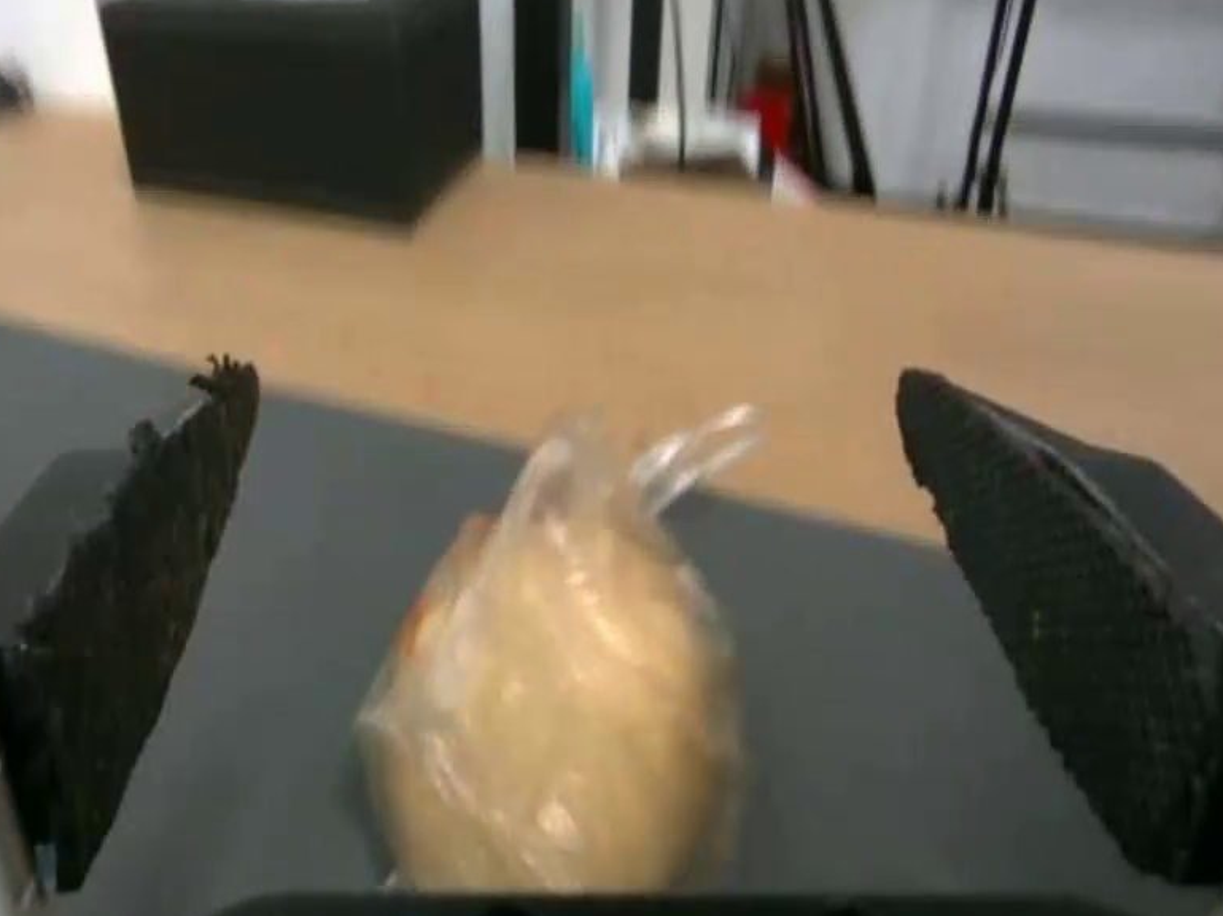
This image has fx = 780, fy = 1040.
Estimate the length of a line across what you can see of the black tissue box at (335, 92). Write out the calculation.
True size ≈ 22.8 cm
Edges: (113, 80), (480, 100)
Size in pixels = √((480 − 113)² + (100 − 80)²) = 368 px
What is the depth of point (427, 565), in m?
0.253
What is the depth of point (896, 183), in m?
2.574
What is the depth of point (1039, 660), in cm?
9.3
